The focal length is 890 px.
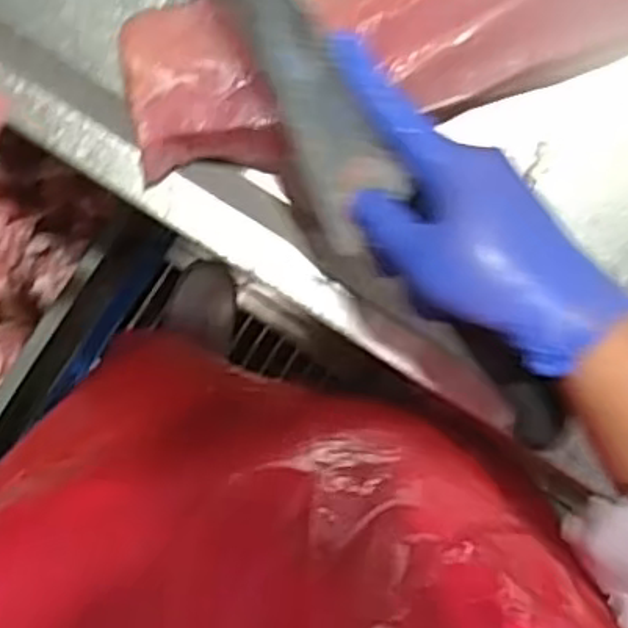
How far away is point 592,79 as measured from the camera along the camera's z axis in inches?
21.55

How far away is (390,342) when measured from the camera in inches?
21.32

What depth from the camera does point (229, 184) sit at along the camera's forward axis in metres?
0.532

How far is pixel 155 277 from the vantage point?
135.7 cm

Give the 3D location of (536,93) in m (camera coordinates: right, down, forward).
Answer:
(0.137, -0.137, 0.548)

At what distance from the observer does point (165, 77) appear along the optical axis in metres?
0.479

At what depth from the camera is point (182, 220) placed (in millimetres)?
533

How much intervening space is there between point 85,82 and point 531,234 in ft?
0.983

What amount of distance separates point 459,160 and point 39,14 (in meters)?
0.295

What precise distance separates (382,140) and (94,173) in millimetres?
203

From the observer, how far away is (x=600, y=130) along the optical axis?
0.545 m

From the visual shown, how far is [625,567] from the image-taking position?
36.6cm

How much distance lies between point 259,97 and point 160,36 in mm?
71

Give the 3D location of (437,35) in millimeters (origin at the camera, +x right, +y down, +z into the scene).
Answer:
(66, -149, 470)

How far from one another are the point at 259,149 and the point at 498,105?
0.151 metres

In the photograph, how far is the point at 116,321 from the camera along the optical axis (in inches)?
53.09

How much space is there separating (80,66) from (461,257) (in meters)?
0.286

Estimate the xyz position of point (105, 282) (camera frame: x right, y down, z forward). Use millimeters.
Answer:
(-252, -39, 1073)
